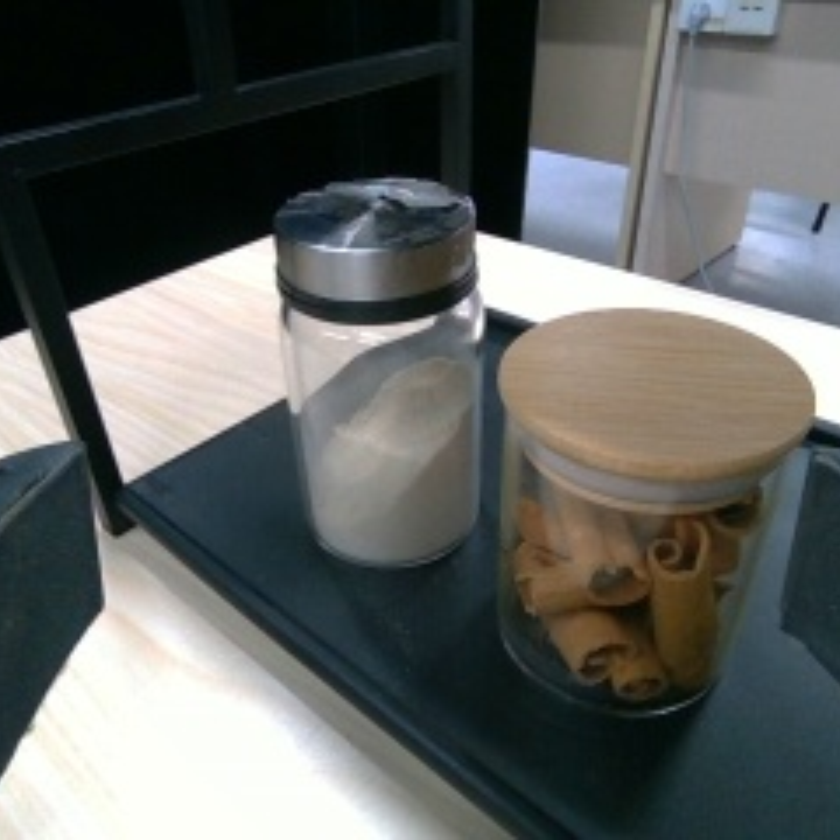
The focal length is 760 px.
Query: If each object's y is its pixel distance from the top edge of the image, which is nearer zero, the powder jar seen at (379, 372) or the cinnamon jar seen at (649, 505)?
A: the powder jar
B: the cinnamon jar
Result: A
Query: In a horizontally flipped copy of this photo, which side of the cinnamon jar seen at (649, 505) would the powder jar seen at (379, 372) be on: left or right?
A: right
B: left
Result: A
Query: Looking from the bottom of the picture upward, is the cinnamon jar seen at (649, 505) seen earlier than the powder jar seen at (379, 372)?
A: yes
B: no
Result: A
Query: From the camera's view, which side of the cinnamon jar seen at (649, 505) should you push, left or right, to slide it away from the powder jar seen at (379, 372)?
A: right
B: left
Result: B
